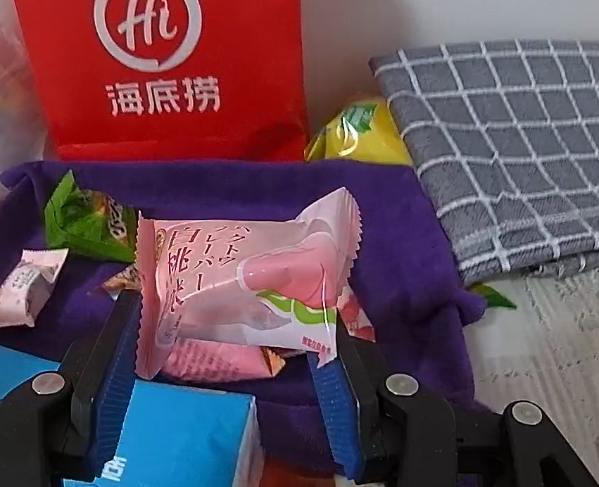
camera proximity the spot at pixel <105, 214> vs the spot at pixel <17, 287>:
the spot at pixel <17, 287>
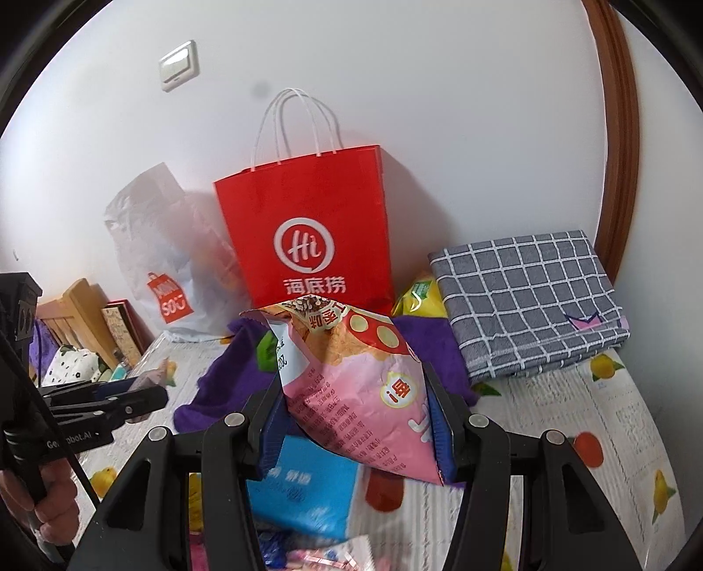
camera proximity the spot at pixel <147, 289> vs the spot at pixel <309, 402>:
the spot at pixel <309, 402>
